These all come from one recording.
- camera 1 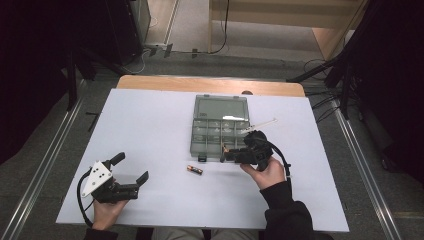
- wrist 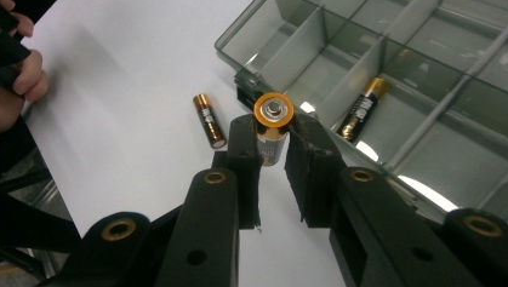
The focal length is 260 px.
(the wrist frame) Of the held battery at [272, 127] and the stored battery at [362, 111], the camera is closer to the held battery.
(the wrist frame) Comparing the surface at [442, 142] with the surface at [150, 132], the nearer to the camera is the surface at [442, 142].
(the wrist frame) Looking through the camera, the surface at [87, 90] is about 12 inches away.
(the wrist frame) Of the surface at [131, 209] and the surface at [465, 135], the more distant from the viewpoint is the surface at [131, 209].
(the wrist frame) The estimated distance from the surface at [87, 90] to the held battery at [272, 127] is 12 inches.
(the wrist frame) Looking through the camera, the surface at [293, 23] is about 9 inches away.
